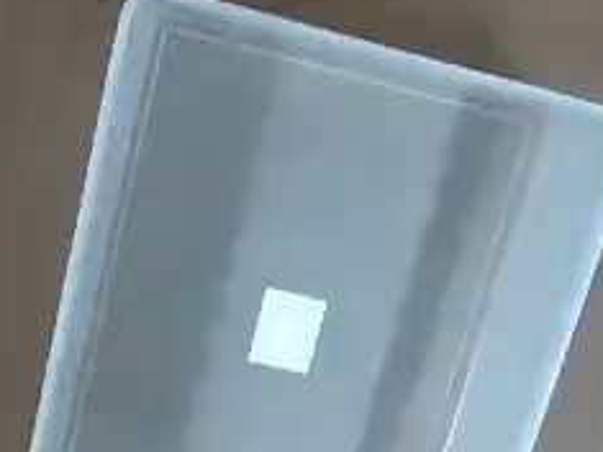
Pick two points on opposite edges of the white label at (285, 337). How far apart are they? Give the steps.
Real size ≈ 4.5 cm
Opposite edges: (277, 369), (296, 294)
Size in pixels = √((296 − 277)² + (369 − 294)²) = 77 px
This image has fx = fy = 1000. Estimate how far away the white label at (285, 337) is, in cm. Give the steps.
Distance = focal length × real size / size in pixels = 1000 × 4.5 / 77 = 58.4 cm
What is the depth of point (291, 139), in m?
0.545
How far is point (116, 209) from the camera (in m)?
0.549
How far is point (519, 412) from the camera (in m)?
0.511
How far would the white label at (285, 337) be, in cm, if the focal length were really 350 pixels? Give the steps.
Distance = focal length × real size / size in pixels = 350 × 4.5 / 77 = 20.5 cm
